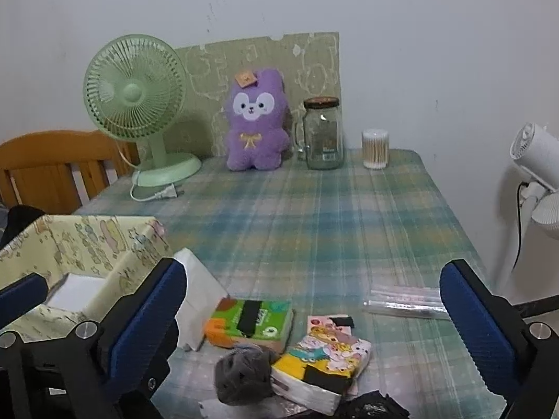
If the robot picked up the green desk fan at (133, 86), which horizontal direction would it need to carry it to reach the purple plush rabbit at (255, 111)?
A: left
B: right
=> B: right
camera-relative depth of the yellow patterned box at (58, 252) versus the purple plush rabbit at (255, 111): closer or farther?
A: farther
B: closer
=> B: closer
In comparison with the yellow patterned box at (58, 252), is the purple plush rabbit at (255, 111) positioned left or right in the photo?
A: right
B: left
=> A: right
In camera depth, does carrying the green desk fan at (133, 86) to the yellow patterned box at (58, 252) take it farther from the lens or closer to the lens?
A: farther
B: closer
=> B: closer
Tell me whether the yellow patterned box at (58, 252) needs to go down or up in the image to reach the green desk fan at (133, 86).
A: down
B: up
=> B: up
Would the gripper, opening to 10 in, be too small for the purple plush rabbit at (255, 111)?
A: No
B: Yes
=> A: No
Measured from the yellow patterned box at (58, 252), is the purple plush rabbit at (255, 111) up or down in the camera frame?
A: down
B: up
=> B: up
